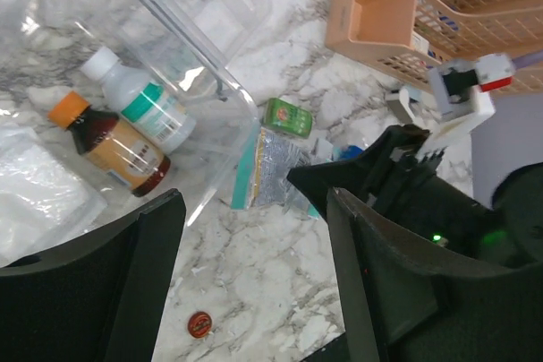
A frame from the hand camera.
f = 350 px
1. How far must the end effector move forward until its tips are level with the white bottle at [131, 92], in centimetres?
About 13.9 centimetres
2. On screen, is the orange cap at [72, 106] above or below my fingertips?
Above
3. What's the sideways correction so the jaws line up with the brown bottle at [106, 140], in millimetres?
122 millimetres left
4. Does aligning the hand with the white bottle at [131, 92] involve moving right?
No
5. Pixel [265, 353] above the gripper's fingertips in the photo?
No
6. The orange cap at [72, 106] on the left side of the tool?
Yes
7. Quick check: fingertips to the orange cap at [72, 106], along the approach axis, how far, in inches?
About 4.7 inches
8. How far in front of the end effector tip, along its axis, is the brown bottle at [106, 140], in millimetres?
About 103 millimetres
